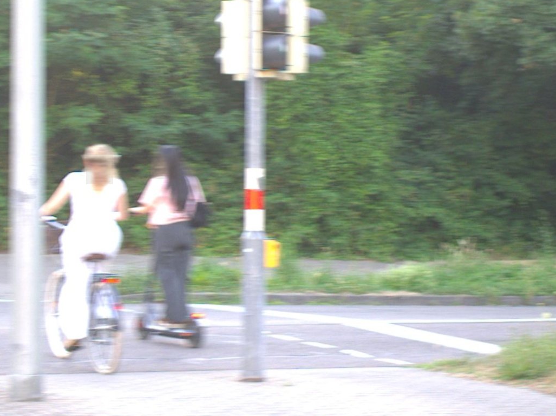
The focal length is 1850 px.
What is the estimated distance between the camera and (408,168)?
33.0 m

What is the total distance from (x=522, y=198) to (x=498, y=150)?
100 centimetres

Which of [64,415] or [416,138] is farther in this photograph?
[416,138]

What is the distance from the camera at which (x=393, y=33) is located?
38886 mm

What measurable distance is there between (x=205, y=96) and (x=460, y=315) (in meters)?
10.9

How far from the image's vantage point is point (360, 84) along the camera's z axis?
1234 inches

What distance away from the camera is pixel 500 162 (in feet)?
119

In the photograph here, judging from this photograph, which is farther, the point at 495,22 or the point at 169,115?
the point at 169,115

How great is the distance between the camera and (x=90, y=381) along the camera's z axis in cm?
1355

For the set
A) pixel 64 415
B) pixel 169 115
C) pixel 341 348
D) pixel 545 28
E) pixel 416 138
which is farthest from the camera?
pixel 416 138

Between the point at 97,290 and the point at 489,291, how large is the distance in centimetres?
1112

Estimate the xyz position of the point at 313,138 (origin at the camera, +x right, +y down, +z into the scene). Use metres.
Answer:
(0.60, -1.18, 31.37)

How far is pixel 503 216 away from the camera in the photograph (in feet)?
112

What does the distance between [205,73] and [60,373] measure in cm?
1811

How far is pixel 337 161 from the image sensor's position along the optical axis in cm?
3106

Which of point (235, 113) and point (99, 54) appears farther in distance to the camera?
point (235, 113)

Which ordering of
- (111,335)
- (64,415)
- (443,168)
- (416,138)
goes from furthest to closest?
1. (416,138)
2. (443,168)
3. (111,335)
4. (64,415)

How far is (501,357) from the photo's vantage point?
1656 centimetres

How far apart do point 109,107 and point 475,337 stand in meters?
13.8

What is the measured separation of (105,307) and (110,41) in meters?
15.3

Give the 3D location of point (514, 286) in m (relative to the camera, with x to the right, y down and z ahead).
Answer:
(3.14, 1.03, 24.83)

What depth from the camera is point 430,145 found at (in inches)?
1420

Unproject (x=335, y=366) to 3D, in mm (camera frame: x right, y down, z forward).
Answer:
(469, 1286, 15219)
